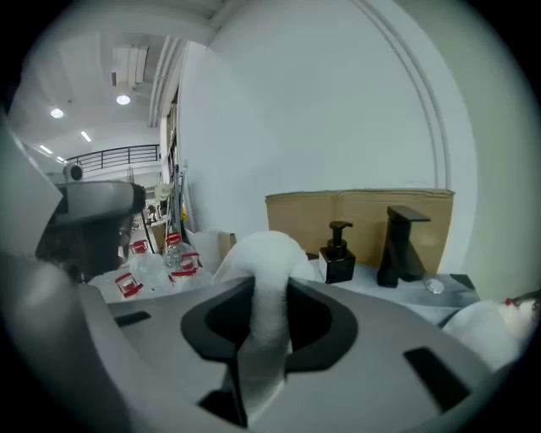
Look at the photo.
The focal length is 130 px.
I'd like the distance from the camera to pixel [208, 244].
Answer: 894 mm
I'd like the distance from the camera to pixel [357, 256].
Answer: 313 mm
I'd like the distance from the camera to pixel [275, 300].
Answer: 94 mm
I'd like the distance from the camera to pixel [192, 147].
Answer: 1096 mm
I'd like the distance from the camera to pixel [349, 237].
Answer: 327 mm
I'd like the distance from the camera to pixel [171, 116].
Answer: 3076 mm
